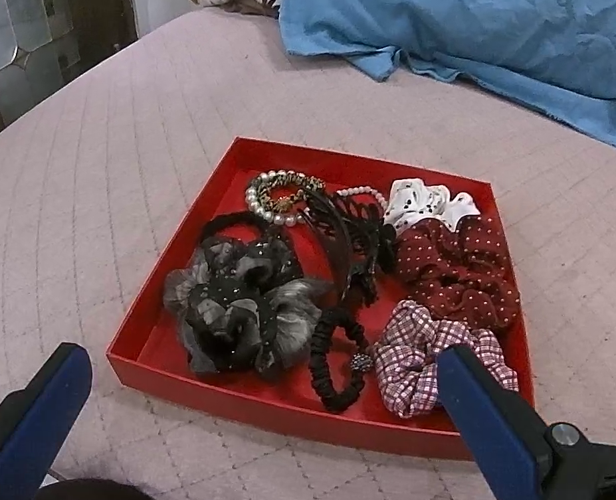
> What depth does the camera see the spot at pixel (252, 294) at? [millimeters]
226 millimeters.
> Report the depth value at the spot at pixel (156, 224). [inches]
12.7 inches.
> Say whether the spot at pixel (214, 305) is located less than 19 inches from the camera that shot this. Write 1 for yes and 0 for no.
1
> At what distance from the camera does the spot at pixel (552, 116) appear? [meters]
0.531 meters.
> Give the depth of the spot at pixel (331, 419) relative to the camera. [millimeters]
186 millimeters.
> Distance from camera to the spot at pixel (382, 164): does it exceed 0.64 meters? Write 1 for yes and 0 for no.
0
